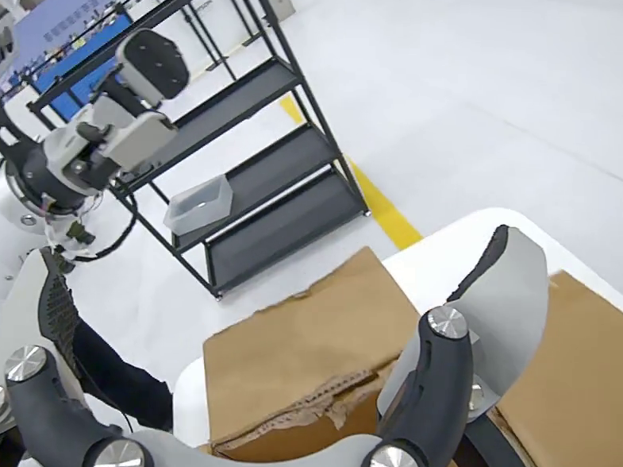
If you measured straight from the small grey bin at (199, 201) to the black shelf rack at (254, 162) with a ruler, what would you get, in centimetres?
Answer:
Roughly 29.3 centimetres
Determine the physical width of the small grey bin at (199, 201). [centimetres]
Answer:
Roughly 30.4 centimetres
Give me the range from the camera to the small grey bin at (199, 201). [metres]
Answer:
Roughly 1.649 metres
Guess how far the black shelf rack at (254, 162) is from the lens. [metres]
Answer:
Roughly 1.699 metres
